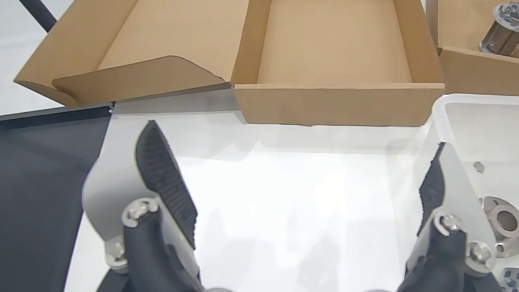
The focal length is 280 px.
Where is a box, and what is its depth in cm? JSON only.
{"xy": [315, 29], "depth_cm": 41.3}
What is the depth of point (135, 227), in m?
0.079
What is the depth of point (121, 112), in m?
0.359
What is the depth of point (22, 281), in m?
0.268
